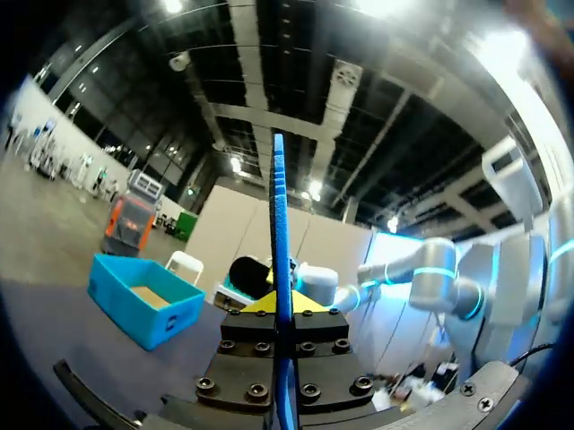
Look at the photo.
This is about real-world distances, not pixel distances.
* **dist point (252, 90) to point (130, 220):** 5.41 meters
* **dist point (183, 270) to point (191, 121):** 8.21 meters
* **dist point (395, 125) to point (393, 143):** 0.74 meters
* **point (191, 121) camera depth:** 7.58 meters
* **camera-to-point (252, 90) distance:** 5.19 meters
